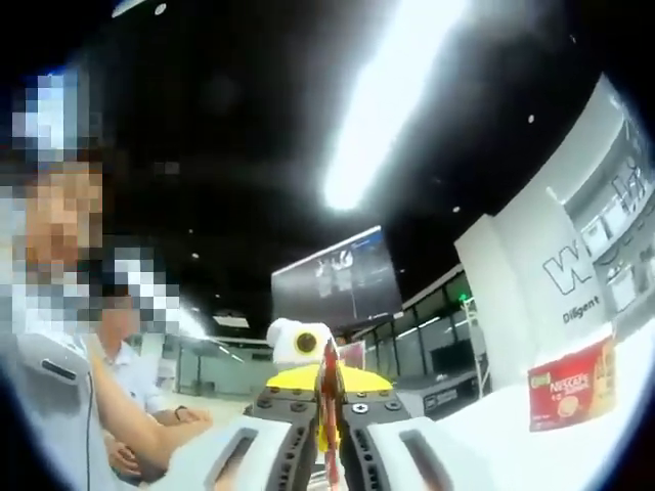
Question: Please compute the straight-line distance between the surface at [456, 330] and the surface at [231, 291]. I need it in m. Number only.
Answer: 4.05

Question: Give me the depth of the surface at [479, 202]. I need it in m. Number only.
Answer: 2.16

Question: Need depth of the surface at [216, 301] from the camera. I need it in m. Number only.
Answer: 3.93

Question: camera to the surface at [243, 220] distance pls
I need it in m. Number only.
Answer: 2.37

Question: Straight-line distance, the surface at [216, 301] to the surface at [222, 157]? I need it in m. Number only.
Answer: 3.11

